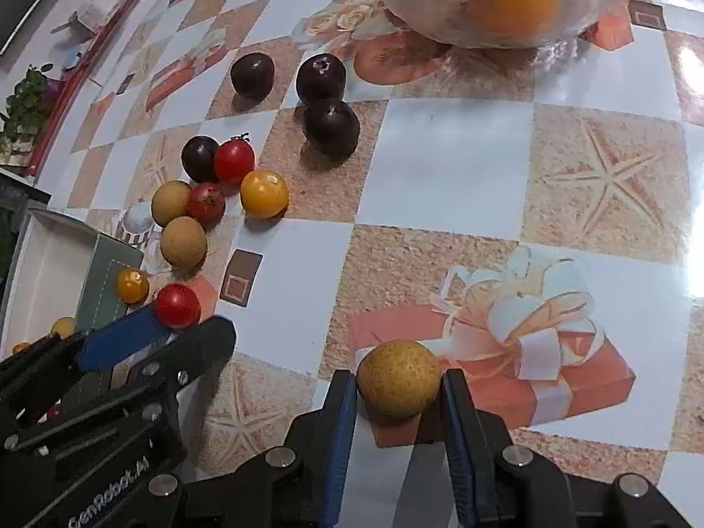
Cropping slivers off the image's lower edge, which object is lost sooner, the tan round fruit near x=400, y=373 or the small orange tomato near x=265, y=192? Answer: the tan round fruit
If a box is put right beside the small orange tomato near x=265, y=192 on its right-hand side in the picture, is it horizontally closer to the tan round fruit near x=400, y=373 than the small orange tomato near x=265, y=192 is? Answer: yes
To reach the small orange tomato near x=265, y=192 starting at the tan round fruit near x=400, y=373, which would be the wrong way to move in the image, right or left? Answer: right
